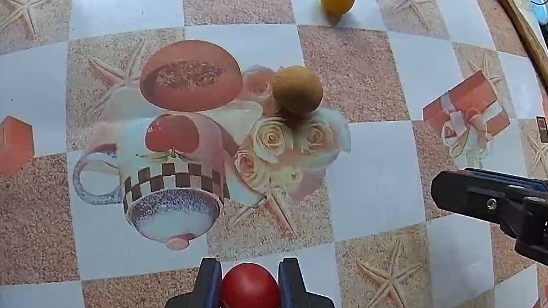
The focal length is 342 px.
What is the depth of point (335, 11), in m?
0.19
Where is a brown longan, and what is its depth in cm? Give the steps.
Position in the image: (297, 91)
Opposite edges: (287, 66), (307, 115)
Span in pixels = sqrt((307 - 287)^2 + (115 - 66)^2) = 53 px
Physical span ≈ 2.6 cm
Depth = focal length * physical span / span in pixels = 342 * 2.6 / 53 = 16.8 cm
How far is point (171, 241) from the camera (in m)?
0.16
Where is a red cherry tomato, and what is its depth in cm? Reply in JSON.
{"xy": [250, 294], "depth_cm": 10.9}
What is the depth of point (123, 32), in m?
0.17
